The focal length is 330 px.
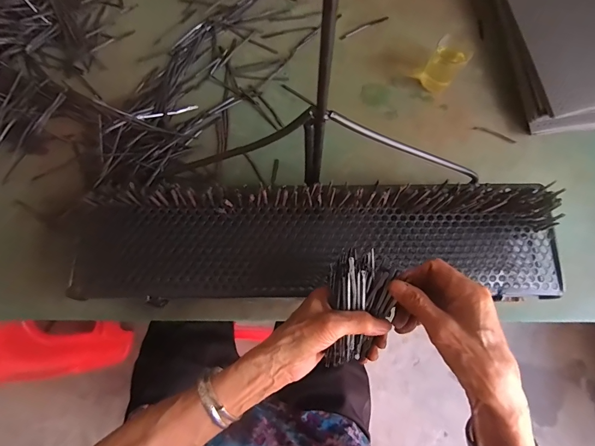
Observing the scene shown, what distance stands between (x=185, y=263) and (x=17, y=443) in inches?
40.98

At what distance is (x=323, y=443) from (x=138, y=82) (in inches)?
24.95

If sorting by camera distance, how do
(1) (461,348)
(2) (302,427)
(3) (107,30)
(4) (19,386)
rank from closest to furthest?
(1) (461,348), (2) (302,427), (3) (107,30), (4) (19,386)

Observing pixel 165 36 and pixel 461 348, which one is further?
pixel 165 36

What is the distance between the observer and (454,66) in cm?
52.0

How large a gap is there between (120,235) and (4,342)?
0.463 m

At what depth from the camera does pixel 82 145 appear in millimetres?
544

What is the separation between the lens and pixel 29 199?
1.726 ft

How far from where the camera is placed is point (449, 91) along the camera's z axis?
0.562 metres

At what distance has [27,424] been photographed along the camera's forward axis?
966 mm

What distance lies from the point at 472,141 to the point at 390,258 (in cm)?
27.1

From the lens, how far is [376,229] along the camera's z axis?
42.8 cm

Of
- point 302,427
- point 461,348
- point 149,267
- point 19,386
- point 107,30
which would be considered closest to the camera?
point 461,348

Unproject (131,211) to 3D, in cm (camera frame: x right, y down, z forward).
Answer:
(-21.5, -1.5, 43.2)

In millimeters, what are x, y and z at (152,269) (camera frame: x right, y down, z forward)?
(-178, 57, 411)

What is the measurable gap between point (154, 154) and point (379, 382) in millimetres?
908

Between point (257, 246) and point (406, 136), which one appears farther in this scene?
point (406, 136)

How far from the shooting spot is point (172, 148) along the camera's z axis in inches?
20.88

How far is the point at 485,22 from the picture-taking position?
1.903 ft

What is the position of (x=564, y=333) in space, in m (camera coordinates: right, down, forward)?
(0.833, 0.345, 1.040)

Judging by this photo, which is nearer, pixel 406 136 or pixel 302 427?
pixel 302 427

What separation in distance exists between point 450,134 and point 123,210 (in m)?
0.506

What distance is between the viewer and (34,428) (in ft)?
3.173
